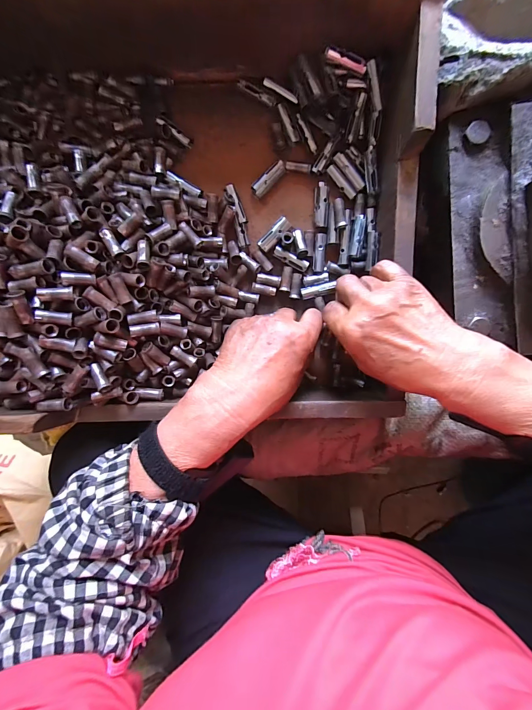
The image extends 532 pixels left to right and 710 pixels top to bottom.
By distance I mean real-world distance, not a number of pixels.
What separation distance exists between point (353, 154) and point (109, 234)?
234 millimetres

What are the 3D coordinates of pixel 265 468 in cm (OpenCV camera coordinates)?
(-0.1, 12.6, 35.4)

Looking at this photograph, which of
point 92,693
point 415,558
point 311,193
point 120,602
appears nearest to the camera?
point 92,693

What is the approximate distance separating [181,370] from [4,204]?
193mm

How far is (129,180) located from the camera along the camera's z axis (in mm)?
289

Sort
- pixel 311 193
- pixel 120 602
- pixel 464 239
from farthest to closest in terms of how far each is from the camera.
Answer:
pixel 311 193 → pixel 464 239 → pixel 120 602

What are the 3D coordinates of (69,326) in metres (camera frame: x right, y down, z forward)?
(-0.159, -0.023, 0.257)

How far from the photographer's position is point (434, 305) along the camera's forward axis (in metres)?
0.247

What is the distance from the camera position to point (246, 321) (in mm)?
276

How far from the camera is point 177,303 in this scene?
0.290m

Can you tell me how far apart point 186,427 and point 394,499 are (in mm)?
694

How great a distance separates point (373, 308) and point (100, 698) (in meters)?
0.318

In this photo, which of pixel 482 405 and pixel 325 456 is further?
pixel 325 456

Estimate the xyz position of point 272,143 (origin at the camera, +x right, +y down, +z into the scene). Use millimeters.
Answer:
(7, -203, 306)

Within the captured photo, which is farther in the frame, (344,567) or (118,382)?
(344,567)

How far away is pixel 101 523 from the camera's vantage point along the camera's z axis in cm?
23.8

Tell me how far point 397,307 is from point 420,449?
0.558 feet

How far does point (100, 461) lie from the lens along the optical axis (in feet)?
0.906

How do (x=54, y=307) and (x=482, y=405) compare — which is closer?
(x=482, y=405)

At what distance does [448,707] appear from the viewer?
7.27 inches

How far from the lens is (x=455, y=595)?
29.9cm

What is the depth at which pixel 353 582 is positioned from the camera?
28.8 cm

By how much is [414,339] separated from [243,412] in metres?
0.140
